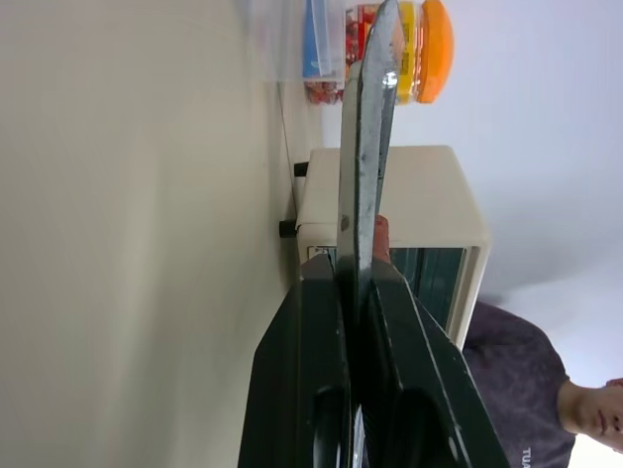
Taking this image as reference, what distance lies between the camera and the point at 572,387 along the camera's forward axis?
895 millimetres

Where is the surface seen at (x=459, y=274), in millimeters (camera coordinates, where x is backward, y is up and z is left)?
(-305, -32, -116)

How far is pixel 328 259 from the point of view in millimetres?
79

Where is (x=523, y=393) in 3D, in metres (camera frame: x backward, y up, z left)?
(-0.885, -0.366, -0.487)

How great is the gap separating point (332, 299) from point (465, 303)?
28.4cm

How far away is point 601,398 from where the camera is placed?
2.828 feet

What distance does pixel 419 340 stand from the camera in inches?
2.43

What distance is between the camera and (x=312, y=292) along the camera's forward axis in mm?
69

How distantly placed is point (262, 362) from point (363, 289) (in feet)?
0.072

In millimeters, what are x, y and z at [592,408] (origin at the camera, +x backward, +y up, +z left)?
(-864, -391, -631)

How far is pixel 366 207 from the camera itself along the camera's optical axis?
0.069m

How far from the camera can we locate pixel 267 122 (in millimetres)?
258

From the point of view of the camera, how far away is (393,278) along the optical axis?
0.072m

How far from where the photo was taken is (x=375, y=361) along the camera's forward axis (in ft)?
0.206
